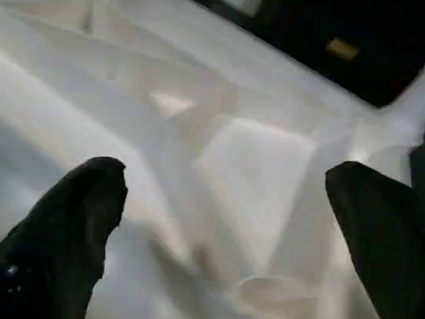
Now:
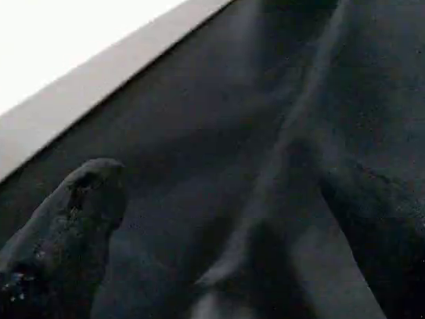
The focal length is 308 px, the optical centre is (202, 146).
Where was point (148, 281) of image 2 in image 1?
out of view
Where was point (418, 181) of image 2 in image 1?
out of view
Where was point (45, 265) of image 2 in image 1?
on the gripper
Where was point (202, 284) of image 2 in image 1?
out of view
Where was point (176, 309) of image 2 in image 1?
out of view
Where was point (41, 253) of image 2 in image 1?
on the gripper
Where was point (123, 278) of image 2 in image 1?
out of view
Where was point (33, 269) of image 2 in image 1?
on the gripper
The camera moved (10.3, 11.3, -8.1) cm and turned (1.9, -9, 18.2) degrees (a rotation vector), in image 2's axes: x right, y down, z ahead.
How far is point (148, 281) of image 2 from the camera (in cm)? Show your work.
Same point in image 1: out of view, so can't triangulate
Depth ≈ 12.2 cm
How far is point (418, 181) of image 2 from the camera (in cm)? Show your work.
Same point in image 1: out of view, so can't triangulate
Depth ≈ 16.2 cm
